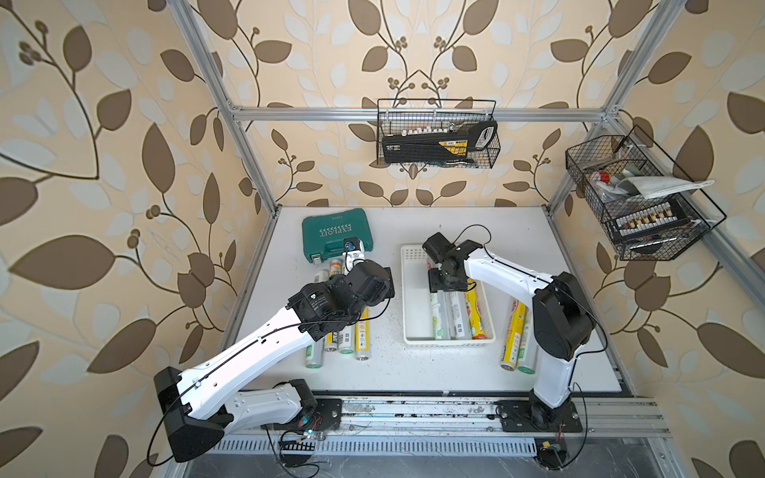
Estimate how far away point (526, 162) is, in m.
1.10
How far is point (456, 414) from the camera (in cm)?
76.7
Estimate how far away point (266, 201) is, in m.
1.21
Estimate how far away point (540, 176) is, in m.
1.14
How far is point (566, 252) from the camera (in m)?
1.14
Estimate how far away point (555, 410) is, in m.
0.63
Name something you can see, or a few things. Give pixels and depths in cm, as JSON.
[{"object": "white folded paper", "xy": [648, 187], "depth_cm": 65.1}, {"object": "aluminium base rail", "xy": [369, 426], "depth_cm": 74.1}, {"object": "socket bit set tray", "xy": [656, 217], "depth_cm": 67.7}, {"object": "black yellow tool in basket", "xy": [455, 144], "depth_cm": 82.9}]
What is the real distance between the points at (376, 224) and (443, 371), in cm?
59.7
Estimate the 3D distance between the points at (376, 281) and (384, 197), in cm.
76.2
